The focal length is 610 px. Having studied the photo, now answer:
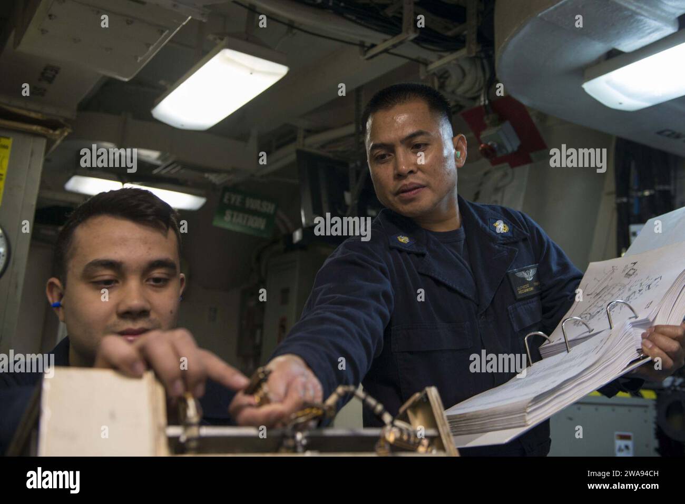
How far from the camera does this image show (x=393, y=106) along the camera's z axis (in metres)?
1.66

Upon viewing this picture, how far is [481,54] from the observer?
3391 millimetres

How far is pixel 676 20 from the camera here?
218cm

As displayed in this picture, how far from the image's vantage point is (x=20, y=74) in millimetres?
3193

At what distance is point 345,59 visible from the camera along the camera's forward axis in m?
4.12

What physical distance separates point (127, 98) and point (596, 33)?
4136 mm

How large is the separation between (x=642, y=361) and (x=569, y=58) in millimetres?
1799

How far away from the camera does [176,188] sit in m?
5.64

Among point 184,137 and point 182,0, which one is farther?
point 184,137

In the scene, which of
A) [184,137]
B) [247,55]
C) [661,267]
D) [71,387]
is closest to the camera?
[71,387]

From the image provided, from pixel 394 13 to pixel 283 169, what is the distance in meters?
3.43

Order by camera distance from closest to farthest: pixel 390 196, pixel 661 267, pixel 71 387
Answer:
pixel 71 387
pixel 661 267
pixel 390 196

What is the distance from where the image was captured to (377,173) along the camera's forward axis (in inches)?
63.7

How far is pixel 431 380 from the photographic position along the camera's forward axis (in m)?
1.37

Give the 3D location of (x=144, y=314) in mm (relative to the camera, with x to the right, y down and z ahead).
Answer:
(-408, 128, 1263)

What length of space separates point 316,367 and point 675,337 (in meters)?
0.69

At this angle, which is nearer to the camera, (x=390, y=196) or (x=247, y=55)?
(x=390, y=196)

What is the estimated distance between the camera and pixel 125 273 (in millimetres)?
1305

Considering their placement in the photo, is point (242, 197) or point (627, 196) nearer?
point (627, 196)

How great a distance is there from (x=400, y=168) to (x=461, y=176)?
3.27m

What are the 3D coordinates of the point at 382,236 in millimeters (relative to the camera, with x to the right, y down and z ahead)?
(98, -39, 1510)

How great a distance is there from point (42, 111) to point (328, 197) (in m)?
2.07

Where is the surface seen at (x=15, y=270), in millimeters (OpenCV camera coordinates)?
(-1680, 95, 3154)
